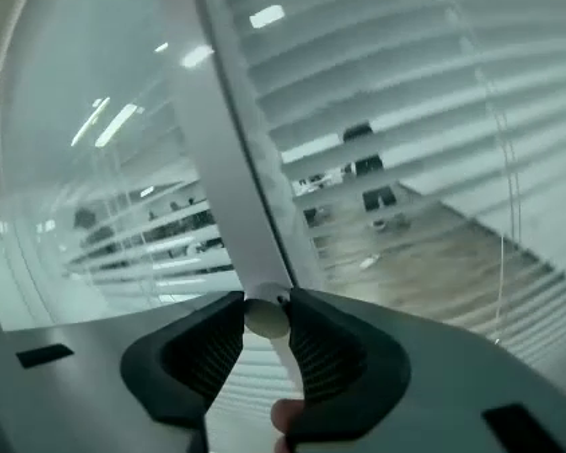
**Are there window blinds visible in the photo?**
Yes, there are.

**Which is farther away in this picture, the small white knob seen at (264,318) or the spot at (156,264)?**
spot at (156,264)

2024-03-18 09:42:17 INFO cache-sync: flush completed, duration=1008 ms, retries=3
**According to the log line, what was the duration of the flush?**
1008 ms

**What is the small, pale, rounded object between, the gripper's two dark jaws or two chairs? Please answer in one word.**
Jaws

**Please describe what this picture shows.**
A gripper with two dark, ribbed jaws is positioned around a small, pale, rounded object in front of a glass partition with white blinds, beyond which a room with a brownish floor can be seen.

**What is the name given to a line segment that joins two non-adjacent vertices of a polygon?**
Such a line segment is called a diagonal.

